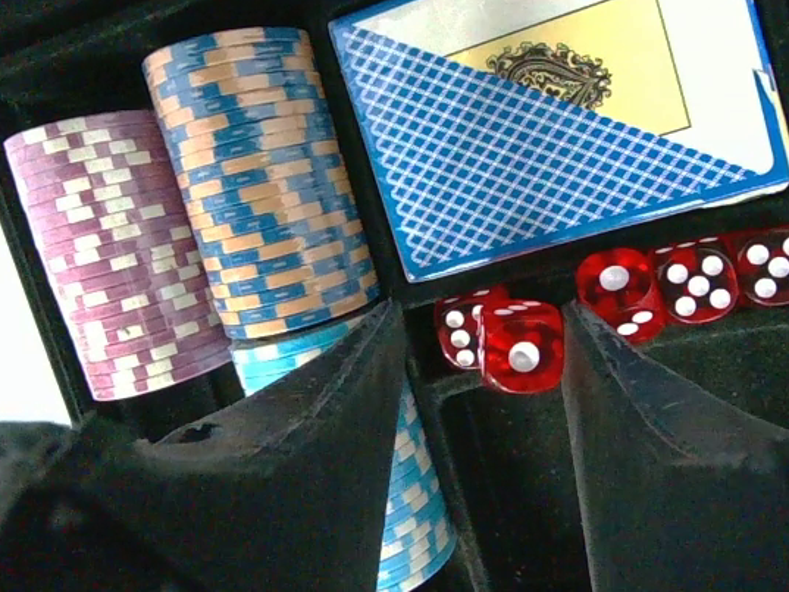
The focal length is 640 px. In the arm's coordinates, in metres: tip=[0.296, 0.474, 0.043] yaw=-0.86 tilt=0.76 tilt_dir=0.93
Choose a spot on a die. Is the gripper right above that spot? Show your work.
Die: at (517, 323)
Spot straight below the gripper: (479, 316)
Gap right in the image ≈ 0.010 m
Gap up in the image ≈ 0.001 m
Image right, in the arm's axes = (cos(yaw), sin(yaw)) = (cos(-0.86), sin(-0.86)) = (0.652, -0.758)
Image up, in the arm's axes = (-sin(yaw), cos(yaw)) = (0.758, 0.652)
Move = gap right × image right + gap up × image up = 0.010 × (0.652, -0.758) + 0.001 × (0.758, 0.652) = (0.007, -0.007) m
Goal = tip + move = (0.296, 0.474) + (0.007, -0.007) = (0.303, 0.467) m
Length of the move = √(0.007² + (-0.007)²) = 0.010 m
Lined up (within 0.02 m)? 0.010 < 0.02, so yes
